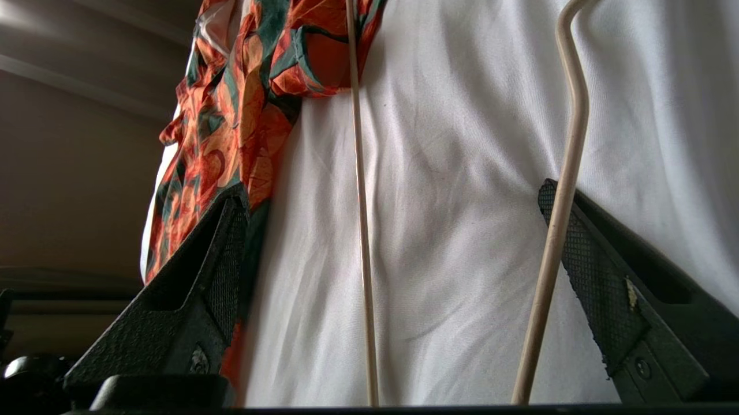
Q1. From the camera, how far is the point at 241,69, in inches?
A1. about 13.2 in

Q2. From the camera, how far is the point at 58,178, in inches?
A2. about 49.4 in

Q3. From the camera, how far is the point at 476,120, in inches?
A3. about 5.1 in

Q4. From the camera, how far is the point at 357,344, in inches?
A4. about 6.5 in

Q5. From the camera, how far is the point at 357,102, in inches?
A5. about 7.9 in

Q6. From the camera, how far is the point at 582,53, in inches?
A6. about 3.9 in

